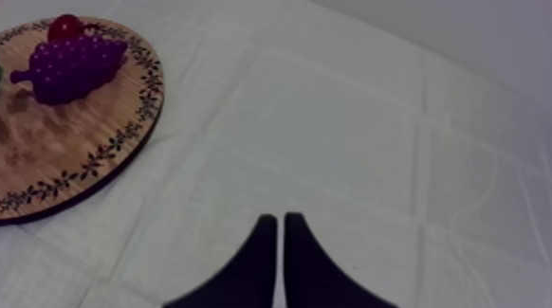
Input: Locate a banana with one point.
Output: I can't see the banana here.
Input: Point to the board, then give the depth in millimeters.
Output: (60, 157), 297 millimeters
